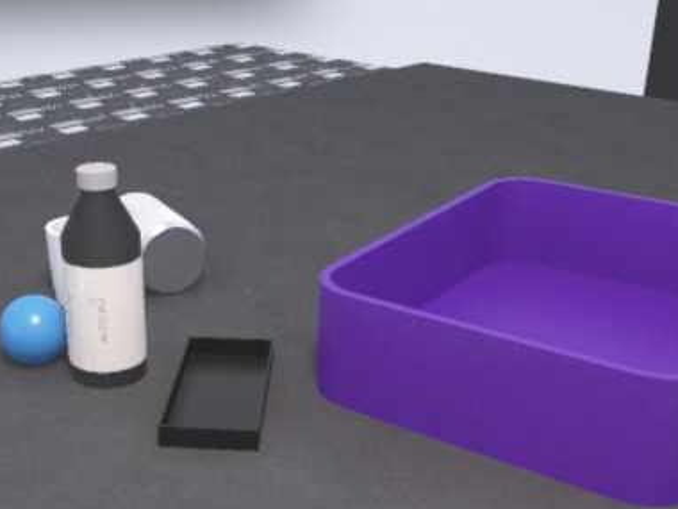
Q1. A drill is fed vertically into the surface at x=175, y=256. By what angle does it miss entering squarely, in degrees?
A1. 90

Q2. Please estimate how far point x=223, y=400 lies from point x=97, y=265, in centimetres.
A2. 14

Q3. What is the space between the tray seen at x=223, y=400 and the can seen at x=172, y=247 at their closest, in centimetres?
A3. 12

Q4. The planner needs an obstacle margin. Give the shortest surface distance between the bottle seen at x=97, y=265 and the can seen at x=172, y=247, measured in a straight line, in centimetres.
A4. 11

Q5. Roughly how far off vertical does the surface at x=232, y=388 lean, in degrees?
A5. 90

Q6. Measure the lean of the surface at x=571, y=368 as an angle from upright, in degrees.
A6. 1

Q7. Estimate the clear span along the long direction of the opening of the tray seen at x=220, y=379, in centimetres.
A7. 15

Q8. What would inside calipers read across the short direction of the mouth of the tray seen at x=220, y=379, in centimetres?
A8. 7

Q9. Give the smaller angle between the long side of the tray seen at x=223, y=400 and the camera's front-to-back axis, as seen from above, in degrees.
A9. 0

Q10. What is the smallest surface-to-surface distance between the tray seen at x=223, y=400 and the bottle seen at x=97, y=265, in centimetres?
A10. 3

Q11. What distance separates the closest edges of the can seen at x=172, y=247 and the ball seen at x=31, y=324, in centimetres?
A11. 12

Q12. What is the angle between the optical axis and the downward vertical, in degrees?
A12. 70

